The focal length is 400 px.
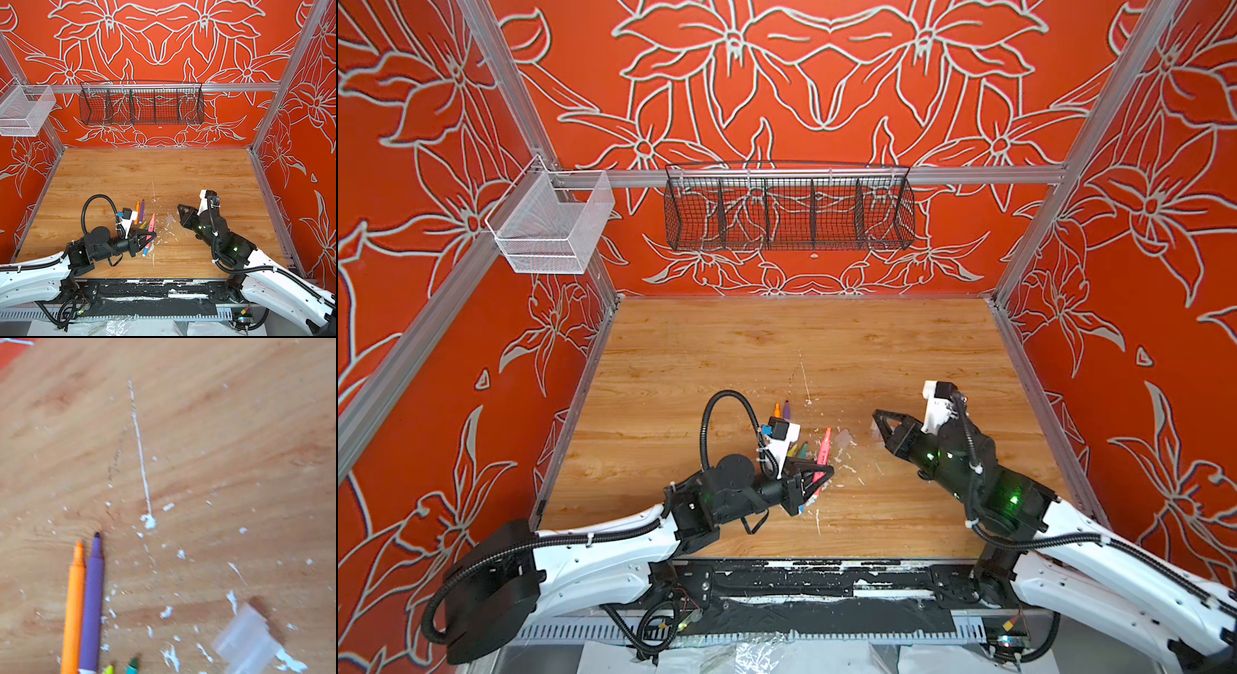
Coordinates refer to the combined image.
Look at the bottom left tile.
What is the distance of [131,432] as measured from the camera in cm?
42.7

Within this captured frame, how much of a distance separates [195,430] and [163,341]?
0.128 metres

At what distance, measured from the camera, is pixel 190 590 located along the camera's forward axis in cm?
32.8

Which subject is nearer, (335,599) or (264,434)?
(335,599)

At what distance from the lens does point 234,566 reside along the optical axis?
31.8 cm

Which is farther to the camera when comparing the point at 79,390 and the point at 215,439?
the point at 79,390

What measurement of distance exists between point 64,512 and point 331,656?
0.276 metres

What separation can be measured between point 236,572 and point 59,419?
1.021 ft

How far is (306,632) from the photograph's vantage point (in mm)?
281

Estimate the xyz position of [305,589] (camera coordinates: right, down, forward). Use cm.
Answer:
(7.8, 4.8, 28.9)

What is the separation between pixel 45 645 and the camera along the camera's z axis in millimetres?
390

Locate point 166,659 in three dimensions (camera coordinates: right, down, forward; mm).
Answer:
(-5, 108, 319)

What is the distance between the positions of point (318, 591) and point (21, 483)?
14.64 inches

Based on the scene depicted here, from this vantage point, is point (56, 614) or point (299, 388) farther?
point (56, 614)

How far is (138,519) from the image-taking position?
1.251 ft

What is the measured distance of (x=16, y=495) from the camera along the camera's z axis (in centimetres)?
50.9

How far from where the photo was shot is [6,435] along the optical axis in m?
0.584

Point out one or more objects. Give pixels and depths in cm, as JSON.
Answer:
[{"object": "orange pen", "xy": [73, 616], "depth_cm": 36.4}]
